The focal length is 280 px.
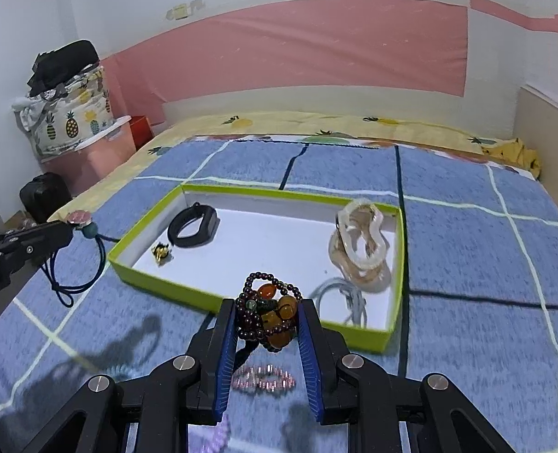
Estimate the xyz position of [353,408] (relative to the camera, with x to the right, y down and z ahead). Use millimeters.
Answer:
(20, 48, 62)

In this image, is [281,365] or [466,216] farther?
[466,216]

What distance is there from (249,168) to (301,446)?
372 mm

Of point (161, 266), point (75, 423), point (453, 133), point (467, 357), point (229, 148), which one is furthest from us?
point (453, 133)

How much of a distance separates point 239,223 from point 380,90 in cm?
119.4

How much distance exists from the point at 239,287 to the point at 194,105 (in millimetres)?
1593

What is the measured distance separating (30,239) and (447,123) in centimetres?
150.2

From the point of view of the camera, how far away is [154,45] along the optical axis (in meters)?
1.347

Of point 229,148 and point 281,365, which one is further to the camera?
point 229,148

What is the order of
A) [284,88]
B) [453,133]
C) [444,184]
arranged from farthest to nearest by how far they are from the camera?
[284,88], [453,133], [444,184]

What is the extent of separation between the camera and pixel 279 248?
0.289 metres

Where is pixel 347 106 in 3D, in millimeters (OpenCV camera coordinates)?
(344, -598, 1294)

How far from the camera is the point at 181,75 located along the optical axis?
1.449m

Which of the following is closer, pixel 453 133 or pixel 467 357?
pixel 467 357

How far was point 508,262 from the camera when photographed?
237mm

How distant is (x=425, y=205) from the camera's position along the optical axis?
32.8cm

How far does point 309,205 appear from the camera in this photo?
0.313m

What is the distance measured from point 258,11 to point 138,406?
59.90 inches

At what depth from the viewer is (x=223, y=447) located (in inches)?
5.55

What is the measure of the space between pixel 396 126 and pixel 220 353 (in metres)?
1.375

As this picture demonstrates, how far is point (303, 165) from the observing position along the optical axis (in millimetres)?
413

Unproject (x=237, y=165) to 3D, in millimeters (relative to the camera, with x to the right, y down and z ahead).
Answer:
(-65, -99, 445)

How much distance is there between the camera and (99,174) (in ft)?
3.974
